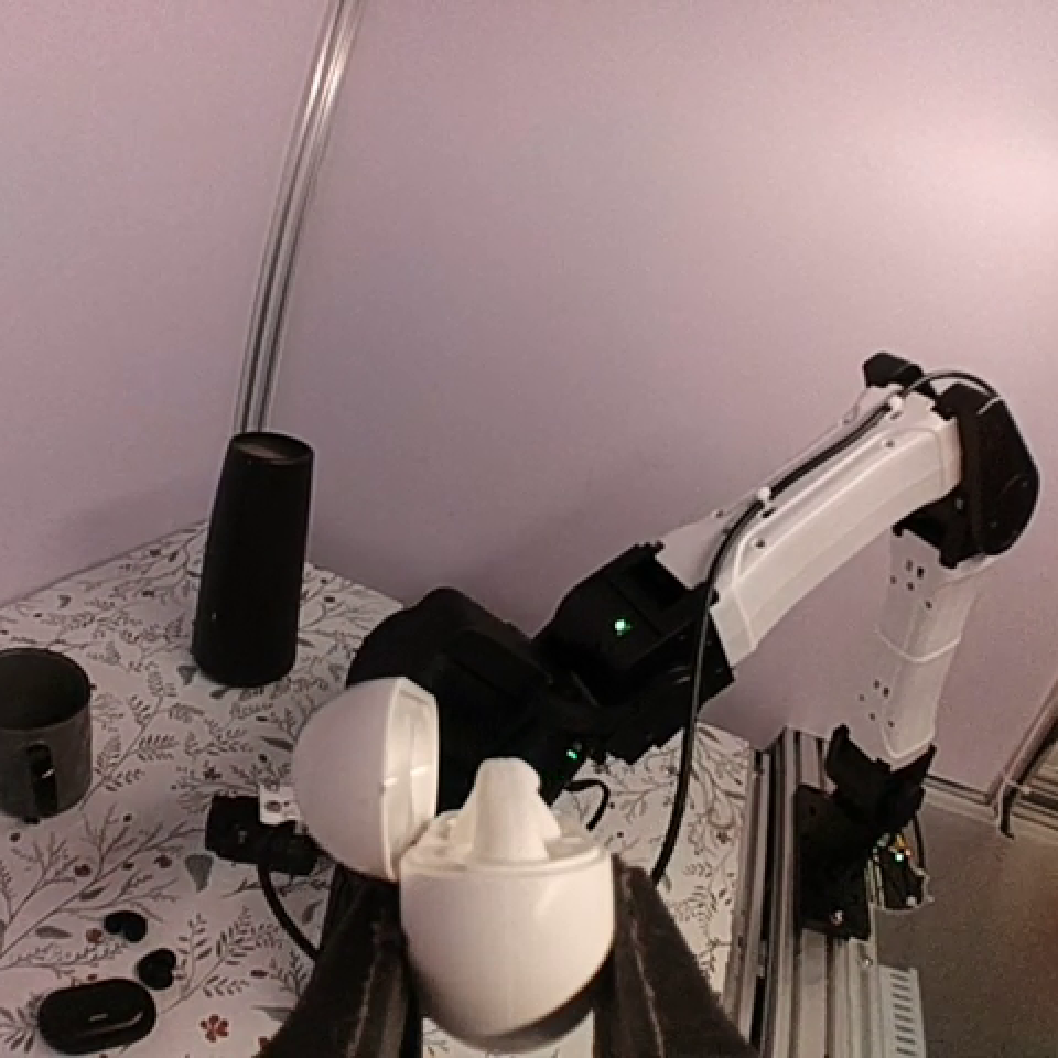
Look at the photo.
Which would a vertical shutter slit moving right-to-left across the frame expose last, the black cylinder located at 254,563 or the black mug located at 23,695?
The black mug

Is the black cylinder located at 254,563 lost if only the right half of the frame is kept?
Yes

